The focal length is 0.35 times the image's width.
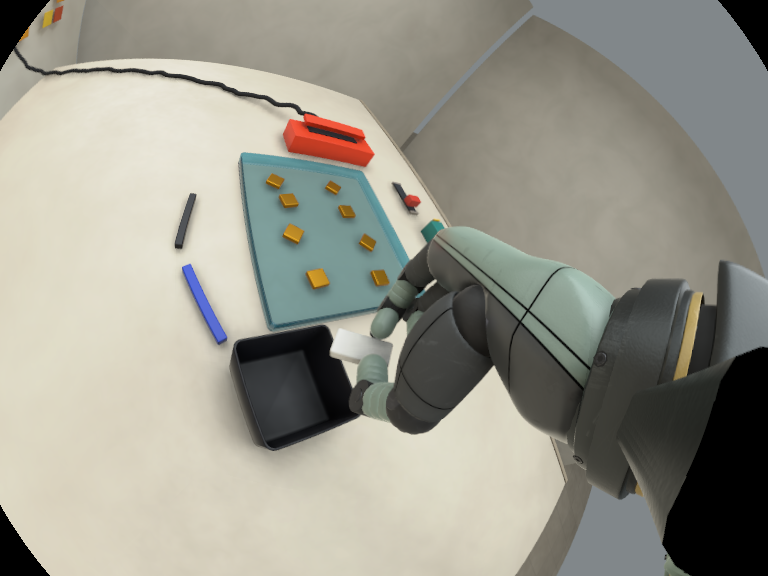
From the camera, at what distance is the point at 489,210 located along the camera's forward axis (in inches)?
91.29

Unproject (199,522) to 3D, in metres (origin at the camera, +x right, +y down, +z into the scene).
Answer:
(-0.218, 0.277, 0.170)

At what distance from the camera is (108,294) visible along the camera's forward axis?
228mm

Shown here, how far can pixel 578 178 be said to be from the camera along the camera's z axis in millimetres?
1643

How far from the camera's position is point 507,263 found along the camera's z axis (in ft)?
0.280

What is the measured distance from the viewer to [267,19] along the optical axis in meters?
1.017

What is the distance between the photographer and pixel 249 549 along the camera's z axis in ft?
0.594

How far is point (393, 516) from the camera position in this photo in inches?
12.00

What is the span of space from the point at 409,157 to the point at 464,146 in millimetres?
777

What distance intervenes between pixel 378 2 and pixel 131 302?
235.1 cm

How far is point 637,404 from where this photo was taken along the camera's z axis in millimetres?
26

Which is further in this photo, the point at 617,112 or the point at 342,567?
the point at 617,112

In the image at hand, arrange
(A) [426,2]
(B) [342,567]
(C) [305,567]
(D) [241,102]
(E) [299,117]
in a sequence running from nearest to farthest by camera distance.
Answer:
1. (C) [305,567]
2. (B) [342,567]
3. (D) [241,102]
4. (E) [299,117]
5. (A) [426,2]

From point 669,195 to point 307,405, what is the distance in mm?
2518

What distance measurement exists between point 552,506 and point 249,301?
0.959 metres

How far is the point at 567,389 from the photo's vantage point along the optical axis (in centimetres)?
5.2

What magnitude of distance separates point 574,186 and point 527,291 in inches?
93.30

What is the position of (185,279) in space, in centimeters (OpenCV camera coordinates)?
(-29.2, -1.2, 31.5)

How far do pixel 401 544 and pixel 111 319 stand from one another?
537mm

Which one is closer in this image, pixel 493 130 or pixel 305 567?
pixel 305 567

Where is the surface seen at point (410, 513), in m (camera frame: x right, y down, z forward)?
(0.043, 0.365, 0.320)

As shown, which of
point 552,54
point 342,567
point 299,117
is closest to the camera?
point 342,567
